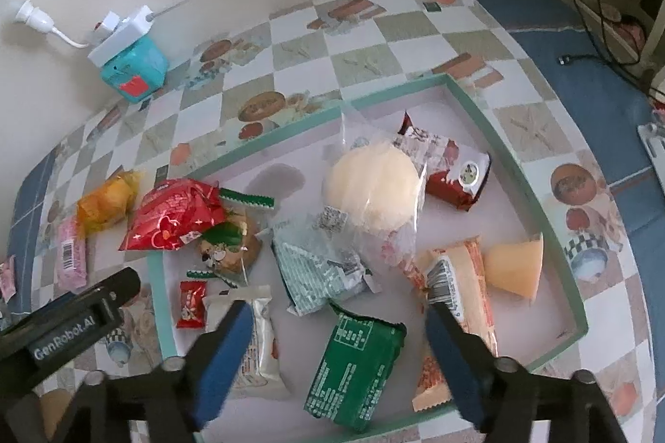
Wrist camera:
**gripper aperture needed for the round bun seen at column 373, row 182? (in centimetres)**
5.3 centimetres.

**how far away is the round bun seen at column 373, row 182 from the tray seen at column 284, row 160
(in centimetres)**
11.5 centimetres.

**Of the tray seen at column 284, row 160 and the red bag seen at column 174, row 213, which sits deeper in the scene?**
The tray.

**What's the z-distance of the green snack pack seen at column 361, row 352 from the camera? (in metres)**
0.163 metres.

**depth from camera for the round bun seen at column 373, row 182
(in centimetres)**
16.1 centimetres.

